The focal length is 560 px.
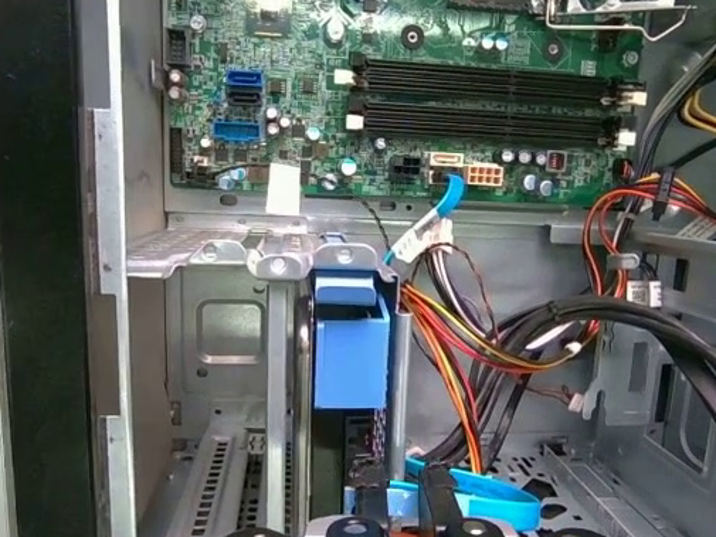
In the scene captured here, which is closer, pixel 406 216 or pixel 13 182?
pixel 13 182

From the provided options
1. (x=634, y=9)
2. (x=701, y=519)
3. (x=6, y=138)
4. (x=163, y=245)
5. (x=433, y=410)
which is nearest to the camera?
(x=6, y=138)

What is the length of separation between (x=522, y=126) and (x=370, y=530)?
246 millimetres

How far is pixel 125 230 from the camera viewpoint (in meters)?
0.143

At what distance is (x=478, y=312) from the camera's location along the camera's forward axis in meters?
0.332

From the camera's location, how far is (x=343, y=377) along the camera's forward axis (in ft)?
0.542

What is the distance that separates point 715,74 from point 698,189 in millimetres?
70

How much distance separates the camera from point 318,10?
0.288 m

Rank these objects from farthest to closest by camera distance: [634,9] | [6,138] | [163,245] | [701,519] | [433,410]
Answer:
[433,410] → [634,9] → [701,519] → [163,245] → [6,138]

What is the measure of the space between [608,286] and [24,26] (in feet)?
0.948

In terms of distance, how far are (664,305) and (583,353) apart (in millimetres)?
67

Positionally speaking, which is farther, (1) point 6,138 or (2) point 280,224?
(2) point 280,224

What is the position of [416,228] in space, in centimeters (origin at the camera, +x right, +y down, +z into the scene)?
(2.6, -1.8, 25.4)

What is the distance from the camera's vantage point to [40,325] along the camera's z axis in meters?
0.137

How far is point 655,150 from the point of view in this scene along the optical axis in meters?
0.310

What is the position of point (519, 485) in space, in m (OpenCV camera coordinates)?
(0.091, 0.122, 0.311)

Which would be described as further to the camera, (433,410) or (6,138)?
(433,410)

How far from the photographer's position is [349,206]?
12.26 inches

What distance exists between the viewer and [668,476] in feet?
0.905

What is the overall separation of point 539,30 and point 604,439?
24.1 cm

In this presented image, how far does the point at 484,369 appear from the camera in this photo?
0.284m

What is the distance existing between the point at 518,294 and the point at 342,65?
0.541ft

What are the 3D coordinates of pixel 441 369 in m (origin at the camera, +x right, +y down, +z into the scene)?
(0.039, 0.047, 0.262)
